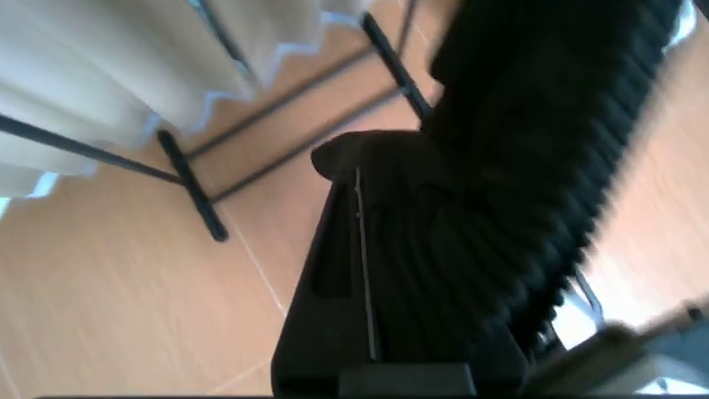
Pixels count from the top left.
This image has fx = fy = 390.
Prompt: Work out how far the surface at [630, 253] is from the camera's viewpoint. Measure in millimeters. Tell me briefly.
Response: The estimated depth of the surface at [630, 253] from the camera is 1231 millimeters.

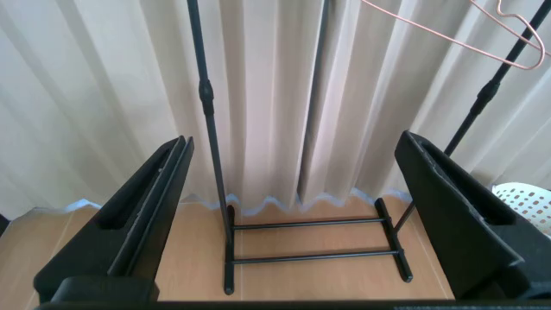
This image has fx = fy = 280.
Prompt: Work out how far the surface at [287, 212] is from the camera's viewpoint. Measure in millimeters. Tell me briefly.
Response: The estimated depth of the surface at [287, 212] from the camera is 1434 millimeters.

